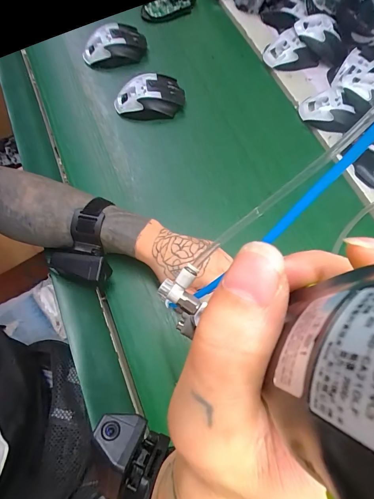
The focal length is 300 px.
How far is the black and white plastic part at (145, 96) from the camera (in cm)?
50.6
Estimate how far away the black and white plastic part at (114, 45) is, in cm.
51.7
